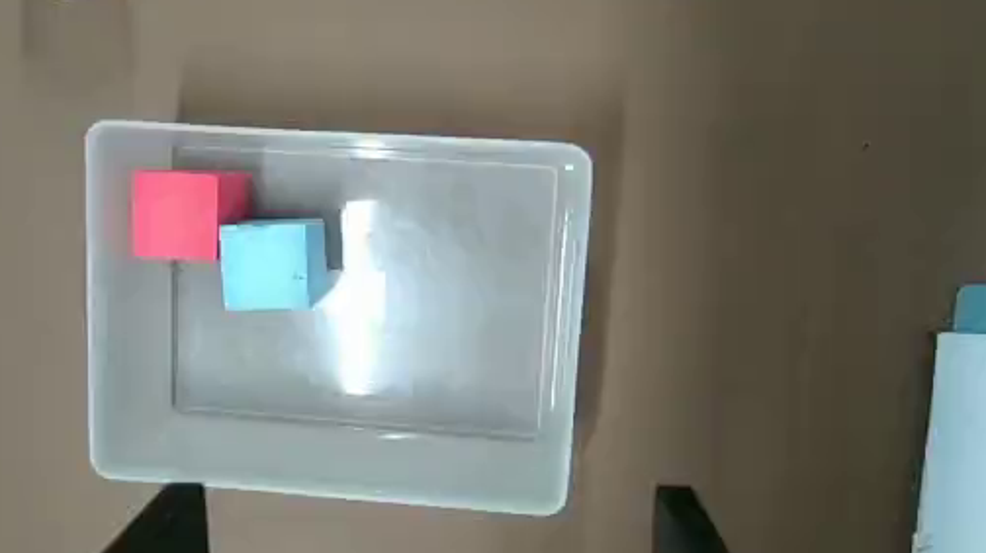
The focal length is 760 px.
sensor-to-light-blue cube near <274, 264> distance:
523 mm
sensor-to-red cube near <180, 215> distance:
522 mm
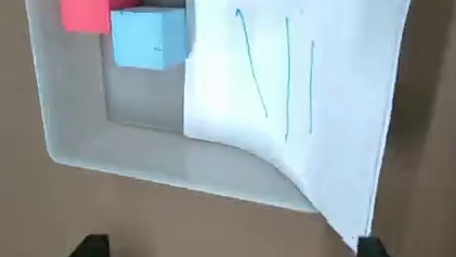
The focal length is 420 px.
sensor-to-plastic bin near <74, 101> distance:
502 mm
